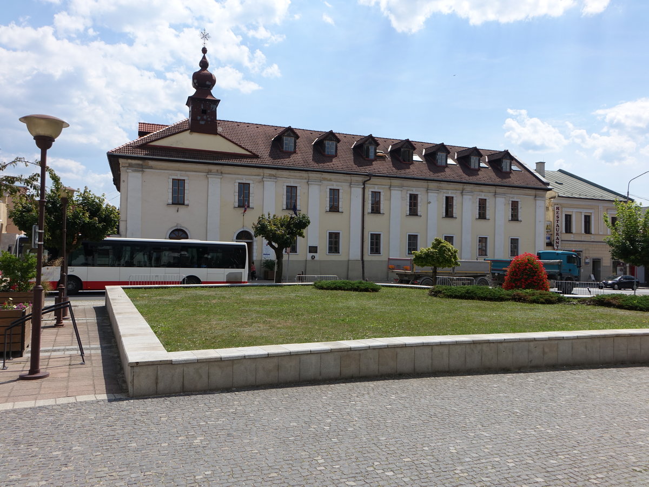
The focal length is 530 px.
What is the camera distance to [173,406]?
21.2ft

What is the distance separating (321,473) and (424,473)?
0.92 metres

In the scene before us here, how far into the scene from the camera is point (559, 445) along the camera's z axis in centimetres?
545

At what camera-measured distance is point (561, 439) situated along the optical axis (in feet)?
18.5

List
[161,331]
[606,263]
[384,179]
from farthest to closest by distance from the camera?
[606,263], [384,179], [161,331]

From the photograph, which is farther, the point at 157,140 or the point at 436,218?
the point at 436,218

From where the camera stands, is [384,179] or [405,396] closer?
[405,396]

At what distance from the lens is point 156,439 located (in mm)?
5352

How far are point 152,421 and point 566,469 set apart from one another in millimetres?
4294

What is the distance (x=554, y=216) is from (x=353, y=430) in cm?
4898

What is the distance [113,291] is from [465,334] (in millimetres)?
12200

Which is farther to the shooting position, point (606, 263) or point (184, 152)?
point (606, 263)

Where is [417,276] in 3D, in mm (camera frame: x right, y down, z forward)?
(5992, 2136, 33812)

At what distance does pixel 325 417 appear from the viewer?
618 centimetres

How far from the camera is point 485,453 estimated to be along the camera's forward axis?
5.19 metres

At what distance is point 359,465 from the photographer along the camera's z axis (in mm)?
4816

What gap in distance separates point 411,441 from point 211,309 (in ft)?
32.1

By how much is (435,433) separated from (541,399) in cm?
234

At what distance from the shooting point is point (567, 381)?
8375 mm

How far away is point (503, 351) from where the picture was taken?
29.5 feet

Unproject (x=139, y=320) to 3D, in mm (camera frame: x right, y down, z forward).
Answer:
(-3683, 1522, 10469)

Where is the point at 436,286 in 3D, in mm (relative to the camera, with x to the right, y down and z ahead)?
(4400, 1686, 20641)

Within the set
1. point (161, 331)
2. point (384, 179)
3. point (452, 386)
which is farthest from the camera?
point (384, 179)
